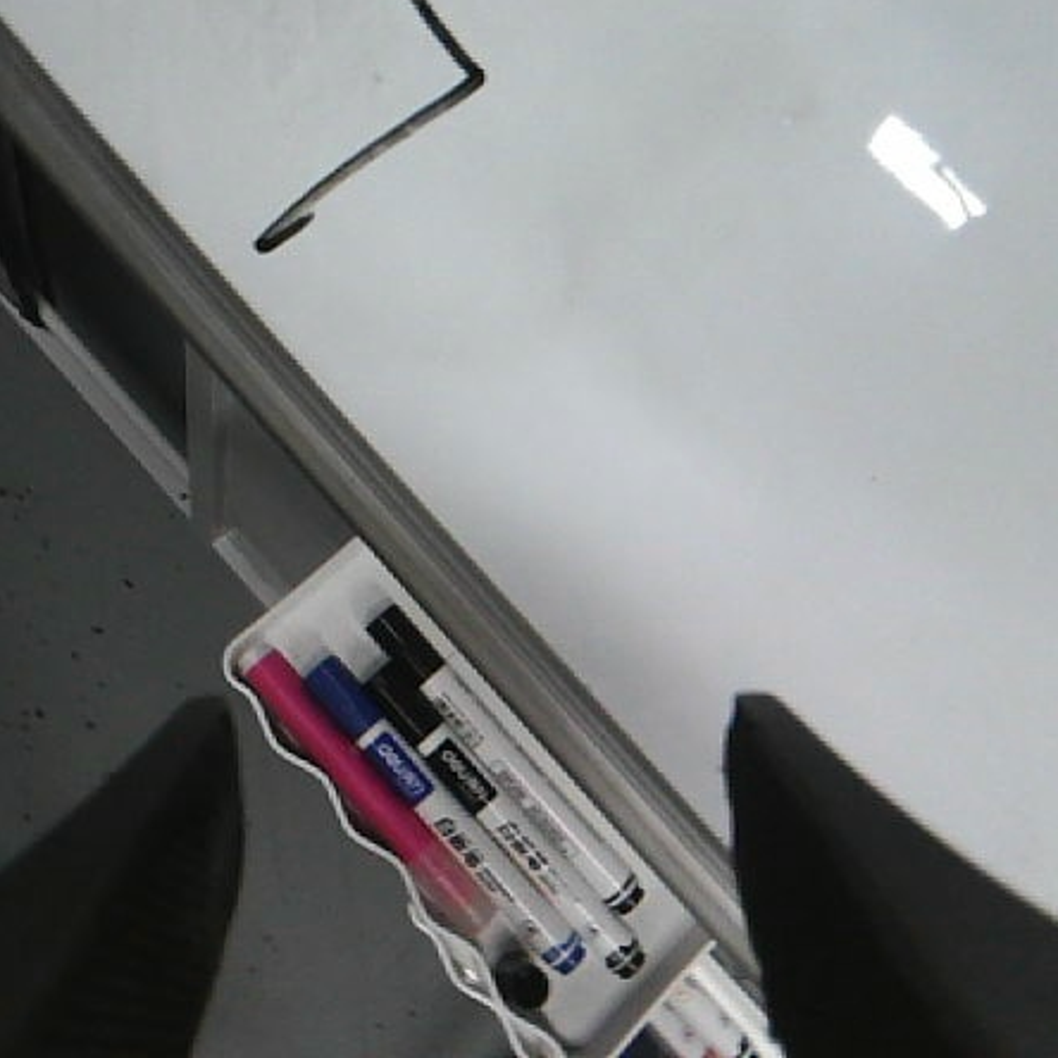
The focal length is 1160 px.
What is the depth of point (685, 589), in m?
0.281
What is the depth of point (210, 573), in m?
1.122
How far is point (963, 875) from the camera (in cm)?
8.5
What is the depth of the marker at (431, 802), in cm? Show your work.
Actual size ≈ 14.4 cm
Edges: (313, 667), (575, 967)
Size in the image = √((575 - 313)² + (967 - 667)²) = 398 px
Depth = focal length × actual size / size in the image = 1160 × 14.4 / 398 = 42.0 cm
